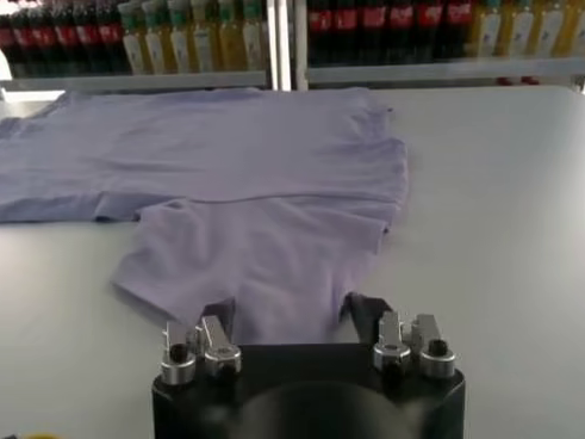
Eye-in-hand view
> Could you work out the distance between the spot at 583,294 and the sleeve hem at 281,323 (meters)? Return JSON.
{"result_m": 0.196}
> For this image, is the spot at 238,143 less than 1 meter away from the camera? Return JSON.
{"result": true}
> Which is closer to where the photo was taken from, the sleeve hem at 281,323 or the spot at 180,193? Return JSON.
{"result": "sleeve hem at 281,323"}
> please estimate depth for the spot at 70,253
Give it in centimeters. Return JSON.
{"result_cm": 32.0}
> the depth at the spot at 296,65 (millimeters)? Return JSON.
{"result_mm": 1105}
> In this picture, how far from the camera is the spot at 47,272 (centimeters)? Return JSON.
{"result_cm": 30.0}
